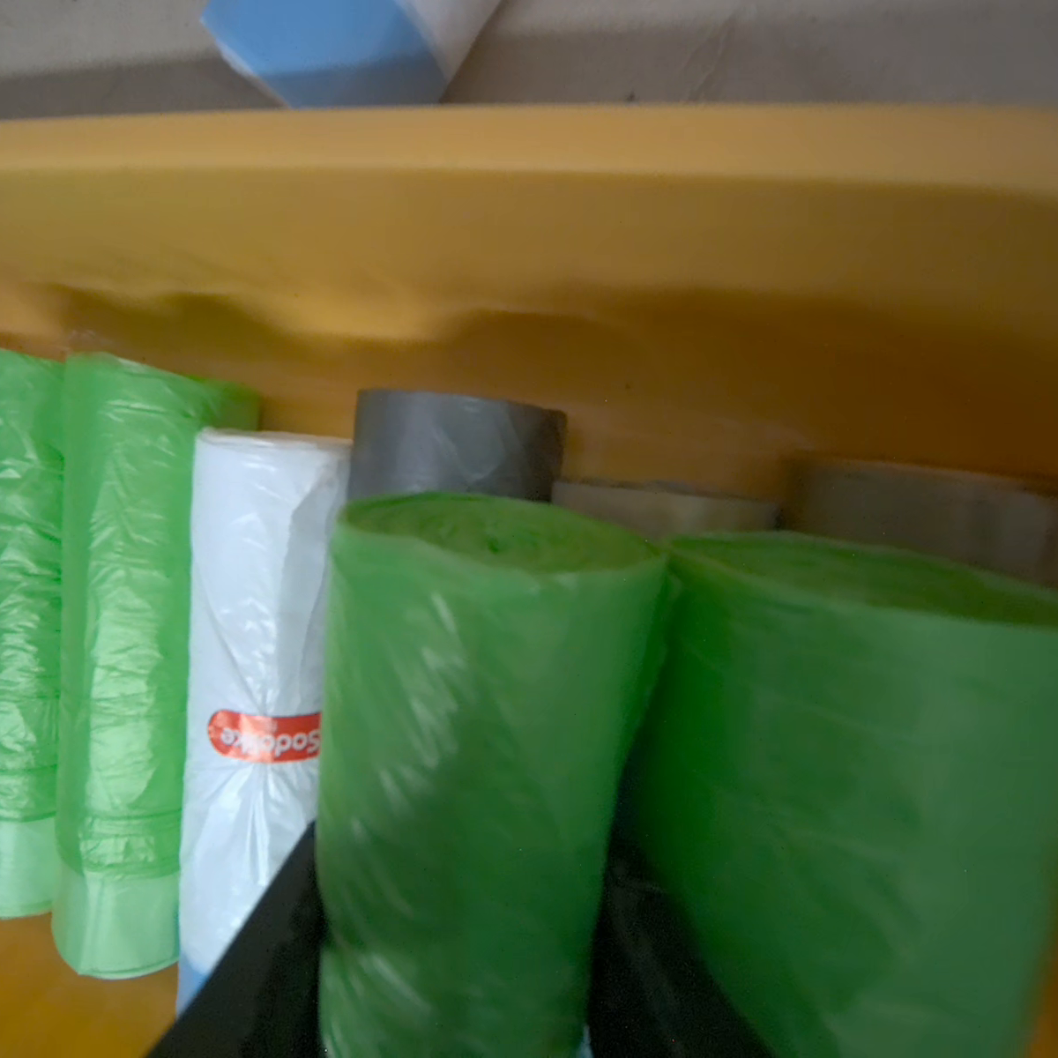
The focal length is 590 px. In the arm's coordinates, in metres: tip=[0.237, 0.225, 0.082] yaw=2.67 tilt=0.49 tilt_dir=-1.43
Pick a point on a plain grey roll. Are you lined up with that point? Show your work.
Plain grey roll: at (431, 443)
Spot straight below the gripper: (462, 863)
Offset right in the image ≈ -0.013 m
Offset up in the image ≈ 0.064 m
Image right, in the arm's axes = (cos(yaw), sin(yaw)) = (cos(2.67), sin(2.67)) = (-0.891, 0.454)
Image up, in the arm's axes = (-sin(yaw), cos(yaw)) = (-0.454, -0.891)
Move = offset right × image right + offset up × image up = -0.013 × (-0.891, 0.454) + 0.064 × (-0.454, -0.891) = (-0.017, -0.063) m
New position = tip + move = (0.237, 0.225) + (-0.017, -0.063) = (0.220, 0.162) m
Distance to move = √((-0.017)² + (-0.063)²) = 0.065 m
Lined up (within 0.02 m)? 0.065 ≥ 0.02, so no
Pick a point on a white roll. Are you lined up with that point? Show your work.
White roll: at (267, 479)
Spot straight below the gripper: (462, 863)
Offset right in the image ≈ -0.051 m
Offset up in the image ≈ 0.057 m
Image right, in the arm's axes = (cos(yaw), sin(yaw)) = (cos(2.67), sin(2.67)) = (-0.891, 0.454)
Image up, in the arm's axes = (-sin(yaw), cos(yaw)) = (-0.454, -0.891)
Move = offset right × image right + offset up × image up = -0.051 × (-0.891, 0.454) + 0.057 × (-0.454, -0.891) = (0.020, -0.074) m
New position = tip + move = (0.237, 0.225) + (0.020, -0.074) = (0.257, 0.151) m
Distance to move = √(0.020² + (-0.074)²) = 0.077 m
Lined up (within 0.02 m)? 0.077 ≥ 0.02, so no
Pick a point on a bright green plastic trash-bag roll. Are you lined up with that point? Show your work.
Bright green plastic trash-bag roll: at (890, 718)
Spot straight below the gripper: (462, 863)
Offset right in the image ≈ 0.051 m
Offset up in the image ≈ 0.035 m
Image right, in the arm's axes = (cos(yaw), sin(yaw)) = (cos(2.67), sin(2.67)) = (-0.891, 0.454)
Image up, in the arm's axes = (-sin(yaw), cos(yaw)) = (-0.454, -0.891)
Move = offset right × image right + offset up × image up = 0.051 × (-0.891, 0.454) + 0.035 × (-0.454, -0.891) = (-0.061, -0.008) m
New position = tip + move = (0.237, 0.225) + (-0.061, -0.008) = (0.176, 0.217) m
Distance to move = √((-0.061)² + (-0.008)²) = 0.062 m
Lined up (within 0.02 m)? 0.062 ≥ 0.02, so no
